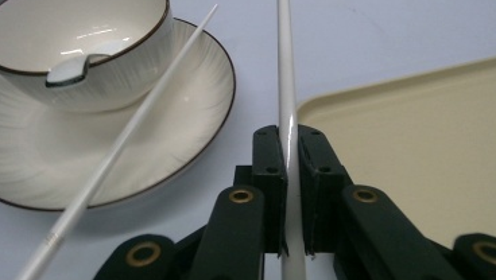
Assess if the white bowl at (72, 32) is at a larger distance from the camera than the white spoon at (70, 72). yes
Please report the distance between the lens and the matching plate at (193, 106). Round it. Looks like 23 centimetres.
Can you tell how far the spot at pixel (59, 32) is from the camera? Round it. Estimated at 22 centimetres.
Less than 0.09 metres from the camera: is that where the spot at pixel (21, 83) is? no
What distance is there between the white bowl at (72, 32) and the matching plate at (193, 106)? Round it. Around 11 centimetres.
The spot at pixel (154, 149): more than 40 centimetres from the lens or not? no
